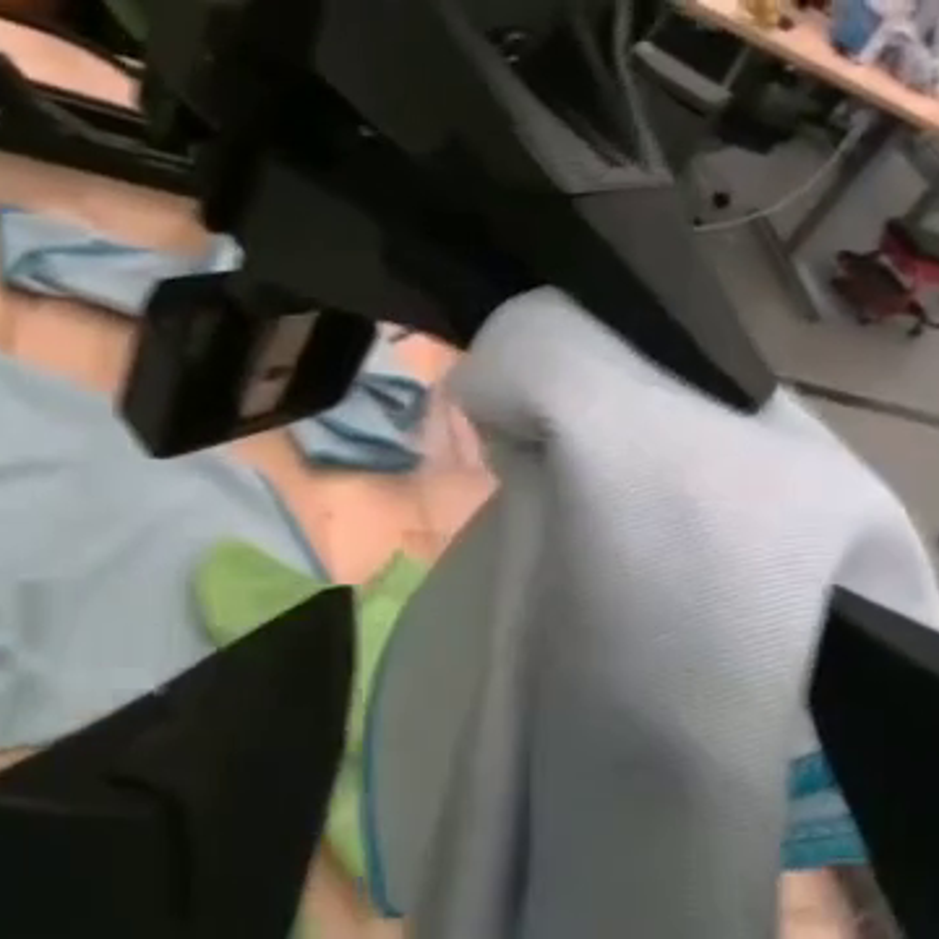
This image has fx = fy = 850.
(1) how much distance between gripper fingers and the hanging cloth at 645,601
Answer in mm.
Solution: 22 millimeters
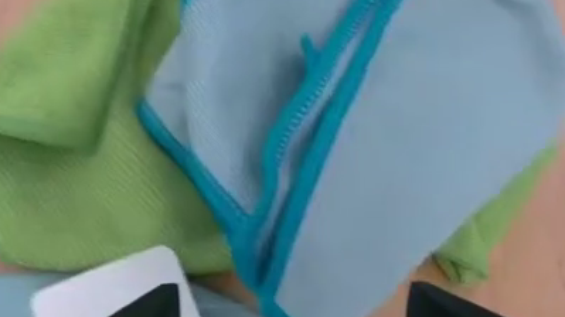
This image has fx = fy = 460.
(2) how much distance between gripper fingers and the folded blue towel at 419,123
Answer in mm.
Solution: 94 millimeters
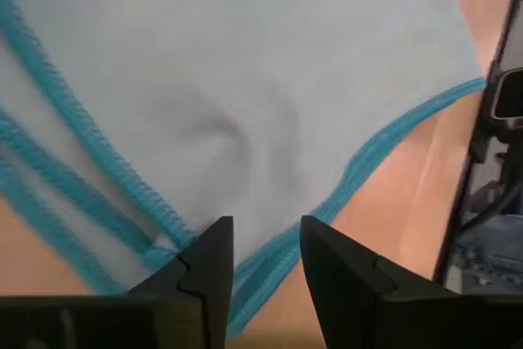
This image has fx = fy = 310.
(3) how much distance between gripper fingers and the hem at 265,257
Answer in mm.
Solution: 23 millimeters
